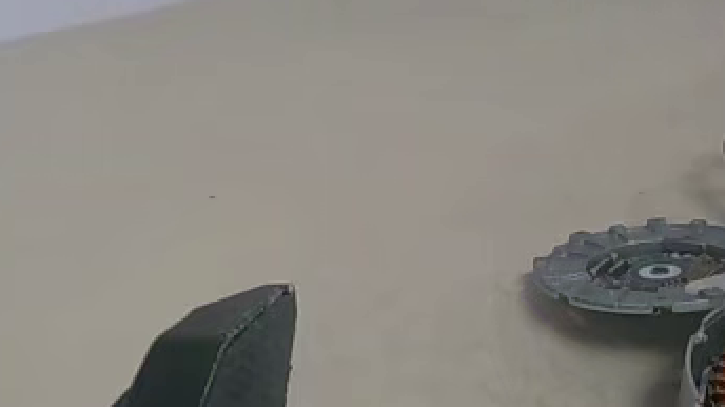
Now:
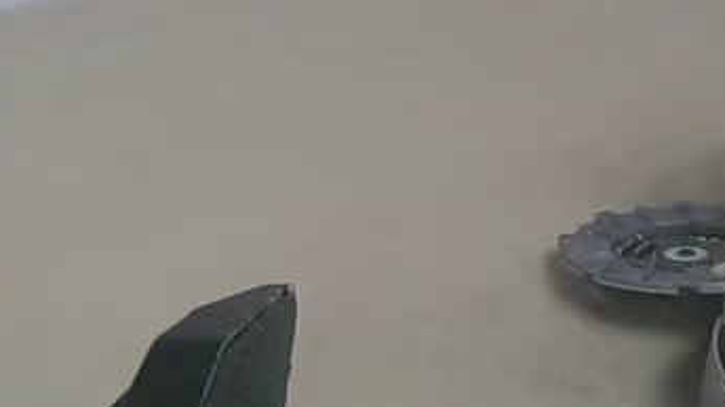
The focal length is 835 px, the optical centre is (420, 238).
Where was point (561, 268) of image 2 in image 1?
[536, 292]
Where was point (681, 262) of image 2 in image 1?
[655, 281]
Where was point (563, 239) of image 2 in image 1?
[538, 261]
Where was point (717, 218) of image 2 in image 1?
[690, 234]
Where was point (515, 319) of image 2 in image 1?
[491, 343]
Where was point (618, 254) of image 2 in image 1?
[593, 274]
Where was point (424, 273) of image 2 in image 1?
[400, 299]
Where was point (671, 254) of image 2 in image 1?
[645, 272]
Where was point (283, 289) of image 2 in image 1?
on the gripper
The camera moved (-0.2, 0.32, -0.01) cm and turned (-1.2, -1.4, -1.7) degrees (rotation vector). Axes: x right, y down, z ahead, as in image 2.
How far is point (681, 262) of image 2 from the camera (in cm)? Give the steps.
In image 1: (655, 281)
Lens distortion: small
Corrected for the turn = (655, 281) rotated by (1.2, 1.4, 1.7) degrees = (676, 271)
Parallax in y = 271 - 262 = 9 px, too small to triangulate
Depth by eye ~ 27.8 cm
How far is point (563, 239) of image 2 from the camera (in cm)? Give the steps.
In image 1: (538, 261)
Lens distortion: small
Corrected for the turn = (538, 261) rotated by (1.2, 1.4, 1.7) degrees = (558, 247)
Parallax in y = 247 - 239 = 8 px, too small to triangulate
Depth by eye ~ 29.7 cm
